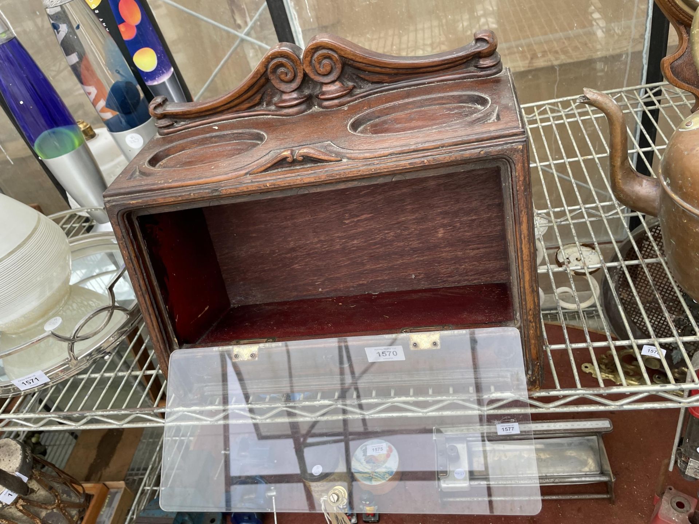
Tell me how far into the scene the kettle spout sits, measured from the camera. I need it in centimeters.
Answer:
The depth is 70.4cm.
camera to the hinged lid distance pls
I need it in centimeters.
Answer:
It's 72.2cm away.
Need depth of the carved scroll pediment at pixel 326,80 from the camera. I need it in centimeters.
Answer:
Close to 73.9cm.
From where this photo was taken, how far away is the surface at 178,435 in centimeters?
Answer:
75.3cm or so.
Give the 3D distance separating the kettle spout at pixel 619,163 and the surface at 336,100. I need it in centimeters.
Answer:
I'd say 27.9cm.
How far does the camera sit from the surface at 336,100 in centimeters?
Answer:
I'd estimate 74.5cm.
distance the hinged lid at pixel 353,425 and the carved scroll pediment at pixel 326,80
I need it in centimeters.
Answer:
34.0cm or so.
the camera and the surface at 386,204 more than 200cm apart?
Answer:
no
